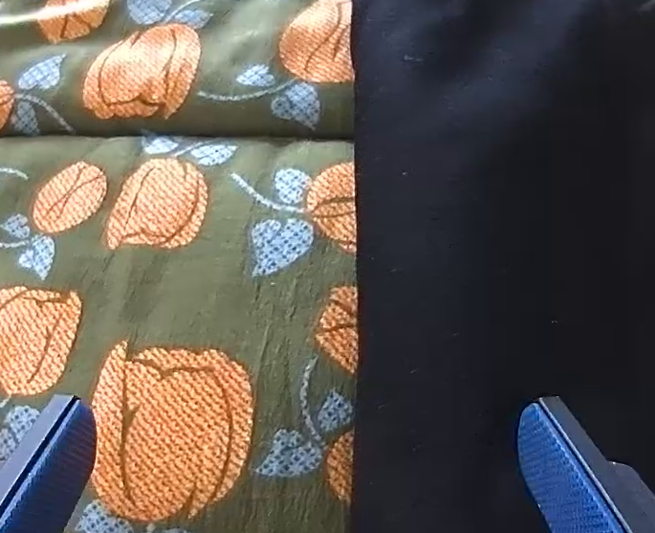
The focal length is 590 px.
the surface at (x=654, y=210) observed depth ... 0.144 m
depth difference (the surface at (x=49, y=290) farther than the surface at (x=342, y=526)) ... 0.030 m
the black pants at pixel (x=645, y=298) depth ... 0.140 m
distance from the surface at (x=628, y=215) to the black pants at pixel (x=645, y=298) ... 0.023 m
the surface at (x=413, y=443) z distance from camera ... 0.141 m
the surface at (x=654, y=210) to the surface at (x=527, y=96) straight line ... 0.048 m
the surface at (x=468, y=410) range from camera ... 0.141 m
measured depth of the surface at (x=527, y=96) ... 0.153 m
